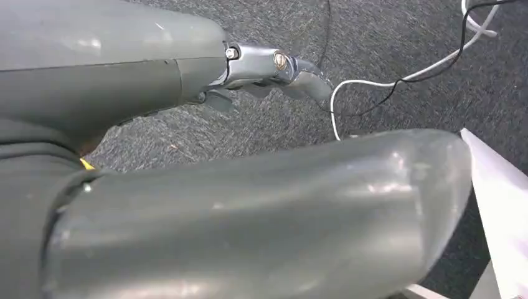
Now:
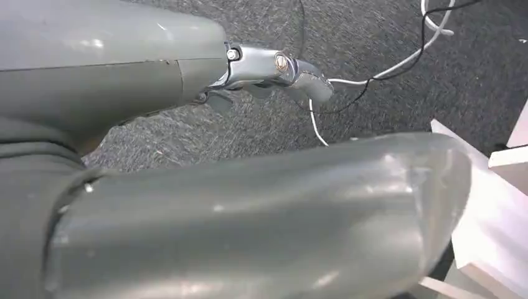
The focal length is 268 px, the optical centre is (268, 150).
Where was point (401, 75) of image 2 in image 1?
[431, 78]
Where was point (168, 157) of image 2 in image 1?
[182, 151]
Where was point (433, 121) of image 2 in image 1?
[463, 130]
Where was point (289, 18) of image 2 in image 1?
[314, 15]
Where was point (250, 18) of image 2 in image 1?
[274, 14]
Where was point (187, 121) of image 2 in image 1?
[203, 116]
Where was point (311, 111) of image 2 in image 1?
[332, 112]
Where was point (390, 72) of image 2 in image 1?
[420, 75]
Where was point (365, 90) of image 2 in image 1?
[391, 93]
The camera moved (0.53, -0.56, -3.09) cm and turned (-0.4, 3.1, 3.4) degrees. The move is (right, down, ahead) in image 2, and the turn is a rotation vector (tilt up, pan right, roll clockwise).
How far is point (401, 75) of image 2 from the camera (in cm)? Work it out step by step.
Same point in image 1: (431, 78)
Lens distortion: small
Corrected for the turn = (431, 78) rotated by (0.4, -3.1, -3.4) degrees = (408, 69)
Parallax in x = 408 − 401 = 7 px, too small to triangulate
Estimated depth ≈ 88.8 cm
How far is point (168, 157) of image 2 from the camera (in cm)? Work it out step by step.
Same point in image 1: (182, 151)
Lens distortion: small
Corrected for the turn = (182, 151) rotated by (0.4, -3.1, -3.4) degrees = (166, 155)
Parallax in x = 166 − 168 = -2 px, too small to triangulate
Estimated depth ≈ 77.5 cm
